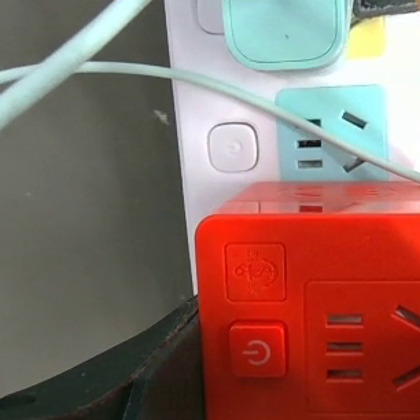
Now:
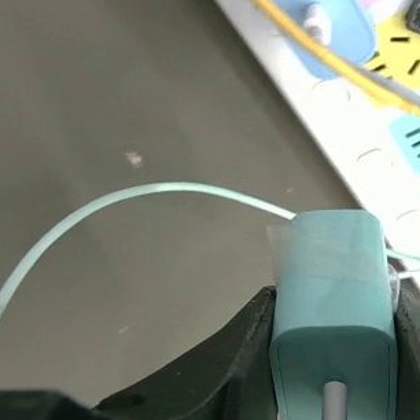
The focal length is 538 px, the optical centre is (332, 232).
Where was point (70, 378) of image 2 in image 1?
hidden
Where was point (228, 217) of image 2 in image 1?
hidden
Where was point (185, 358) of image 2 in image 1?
on the gripper
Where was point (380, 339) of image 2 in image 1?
moved
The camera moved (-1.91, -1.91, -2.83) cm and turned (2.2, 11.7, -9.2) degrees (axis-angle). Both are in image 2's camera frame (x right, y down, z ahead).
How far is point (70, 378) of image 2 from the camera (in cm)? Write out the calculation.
Match in image 1: hidden, so can't triangulate
Estimated depth: about 20.7 cm
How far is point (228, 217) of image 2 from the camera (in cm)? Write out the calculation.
Match in image 1: hidden, so can't triangulate
Estimated depth: about 24.5 cm
